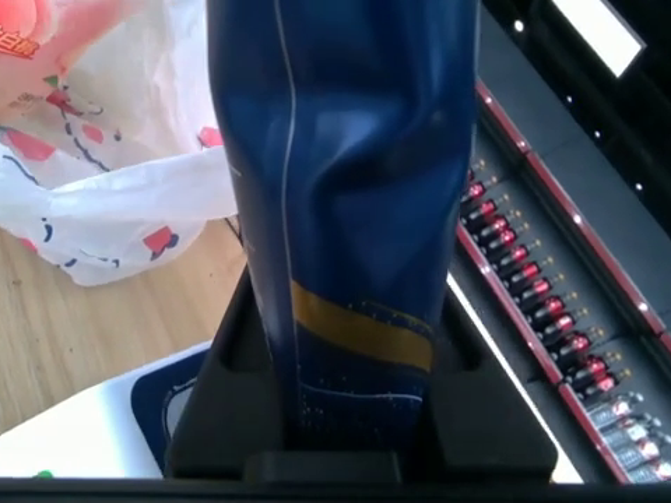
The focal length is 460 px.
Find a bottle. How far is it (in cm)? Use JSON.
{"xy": [618, 407], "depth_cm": 147.1}
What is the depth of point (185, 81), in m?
0.33
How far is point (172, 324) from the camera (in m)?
0.31
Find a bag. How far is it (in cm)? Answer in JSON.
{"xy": [109, 200], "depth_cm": 16.8}
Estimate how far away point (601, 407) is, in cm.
148.1
